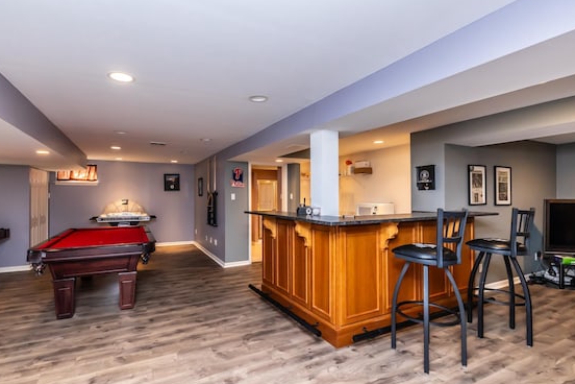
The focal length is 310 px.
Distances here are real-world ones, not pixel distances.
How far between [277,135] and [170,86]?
1.54 m

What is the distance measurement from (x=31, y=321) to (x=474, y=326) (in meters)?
4.41

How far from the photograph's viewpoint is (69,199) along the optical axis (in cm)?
666

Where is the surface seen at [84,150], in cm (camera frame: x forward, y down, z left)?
(560, -77, 380)

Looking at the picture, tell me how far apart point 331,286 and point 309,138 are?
1702 mm

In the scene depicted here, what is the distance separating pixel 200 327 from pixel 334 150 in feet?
7.31

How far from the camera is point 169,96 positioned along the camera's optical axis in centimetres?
272

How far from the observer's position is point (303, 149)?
492 centimetres

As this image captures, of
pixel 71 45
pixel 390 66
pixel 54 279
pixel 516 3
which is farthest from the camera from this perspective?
pixel 54 279

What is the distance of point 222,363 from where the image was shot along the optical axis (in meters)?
2.31

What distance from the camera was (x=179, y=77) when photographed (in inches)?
91.2

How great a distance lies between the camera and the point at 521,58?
1603 millimetres

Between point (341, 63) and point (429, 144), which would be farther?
point (429, 144)

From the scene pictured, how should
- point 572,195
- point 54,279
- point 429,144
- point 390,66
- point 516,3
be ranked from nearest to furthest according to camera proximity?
point 516,3 < point 390,66 < point 54,279 < point 429,144 < point 572,195

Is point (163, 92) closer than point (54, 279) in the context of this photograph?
Yes

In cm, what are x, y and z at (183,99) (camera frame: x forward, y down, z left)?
(281, -85, 96)

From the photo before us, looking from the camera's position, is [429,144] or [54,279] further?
[429,144]

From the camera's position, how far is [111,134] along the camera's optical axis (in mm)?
4170

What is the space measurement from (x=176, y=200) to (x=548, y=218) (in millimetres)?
7274

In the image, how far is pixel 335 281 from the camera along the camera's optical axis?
270 centimetres

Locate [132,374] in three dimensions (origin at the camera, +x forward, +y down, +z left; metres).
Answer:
(2.14, 1.30, 1.11)

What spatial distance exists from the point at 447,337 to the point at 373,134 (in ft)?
8.63

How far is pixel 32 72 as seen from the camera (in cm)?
213
